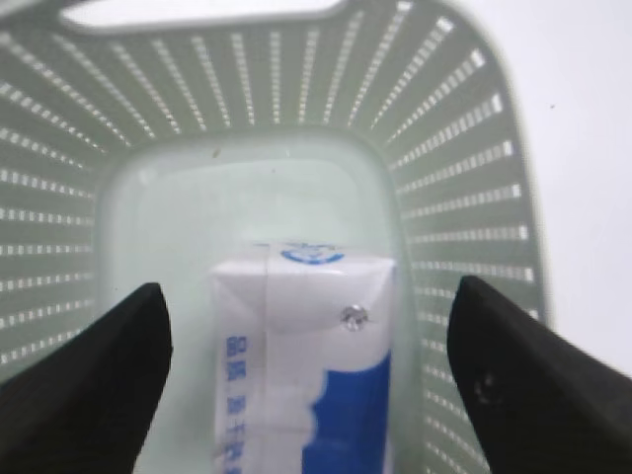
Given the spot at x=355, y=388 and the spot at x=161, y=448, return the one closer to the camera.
The spot at x=355, y=388.
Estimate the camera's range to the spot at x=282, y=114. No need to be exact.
19 cm.
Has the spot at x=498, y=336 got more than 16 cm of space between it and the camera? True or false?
False.
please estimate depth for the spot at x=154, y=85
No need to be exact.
15 cm.
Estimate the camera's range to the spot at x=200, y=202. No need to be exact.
20 cm.
